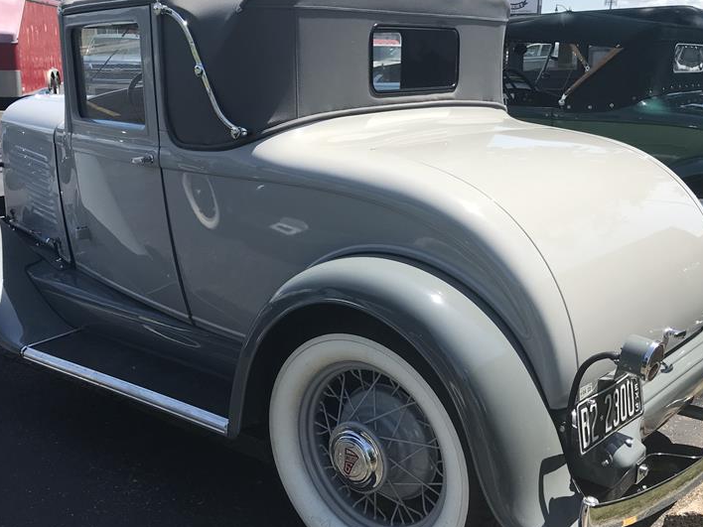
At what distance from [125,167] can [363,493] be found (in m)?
1.68

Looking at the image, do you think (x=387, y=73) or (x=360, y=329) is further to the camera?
(x=387, y=73)

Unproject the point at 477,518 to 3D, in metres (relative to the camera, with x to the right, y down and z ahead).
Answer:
(0.36, 0.73, 2.26)

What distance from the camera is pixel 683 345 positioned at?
2903 millimetres

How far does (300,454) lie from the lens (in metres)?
2.67

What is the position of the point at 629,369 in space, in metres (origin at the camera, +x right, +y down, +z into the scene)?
(0.77, 0.30, 2.22)

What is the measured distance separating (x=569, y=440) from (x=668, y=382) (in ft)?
2.14

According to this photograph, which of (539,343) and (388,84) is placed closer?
(539,343)

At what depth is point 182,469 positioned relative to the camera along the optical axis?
3.24 m

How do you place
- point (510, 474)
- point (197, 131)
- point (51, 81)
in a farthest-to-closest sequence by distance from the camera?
point (51, 81)
point (197, 131)
point (510, 474)

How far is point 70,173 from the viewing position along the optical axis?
3686 millimetres

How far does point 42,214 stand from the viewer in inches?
160

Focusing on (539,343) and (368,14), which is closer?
(539,343)

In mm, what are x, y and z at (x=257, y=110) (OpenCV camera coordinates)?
(-344, -559, 2914)

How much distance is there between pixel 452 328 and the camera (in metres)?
2.19

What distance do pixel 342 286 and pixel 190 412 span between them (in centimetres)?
84

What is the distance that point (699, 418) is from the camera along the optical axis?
9.50 feet

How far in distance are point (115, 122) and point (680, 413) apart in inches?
98.4

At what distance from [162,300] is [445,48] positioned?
169cm

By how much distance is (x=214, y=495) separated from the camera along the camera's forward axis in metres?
3.06

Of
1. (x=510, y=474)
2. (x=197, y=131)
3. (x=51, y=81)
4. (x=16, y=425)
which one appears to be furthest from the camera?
(x=51, y=81)

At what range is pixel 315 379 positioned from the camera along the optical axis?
2574 mm

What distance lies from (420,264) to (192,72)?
1.21 meters
